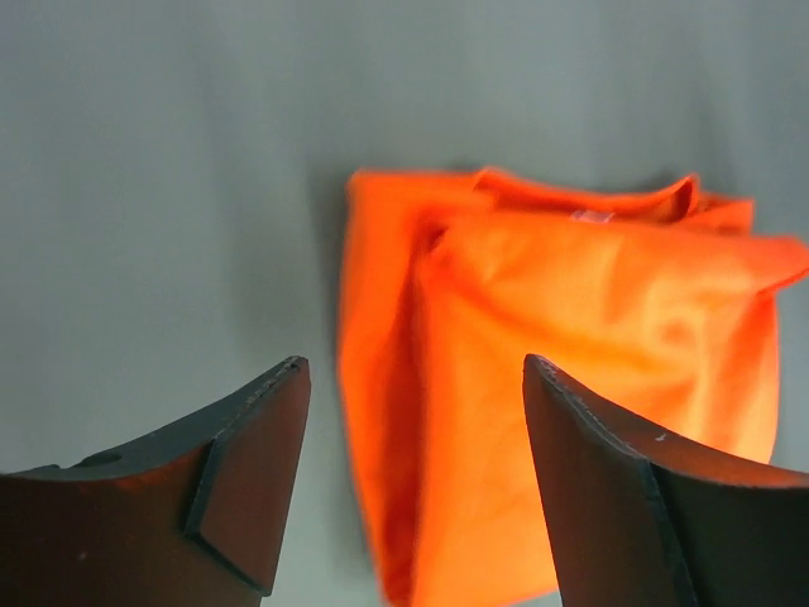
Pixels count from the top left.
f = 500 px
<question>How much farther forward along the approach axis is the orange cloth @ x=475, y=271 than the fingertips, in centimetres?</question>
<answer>4.5cm.</answer>
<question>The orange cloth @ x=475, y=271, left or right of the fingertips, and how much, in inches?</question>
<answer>0.9in right.</answer>
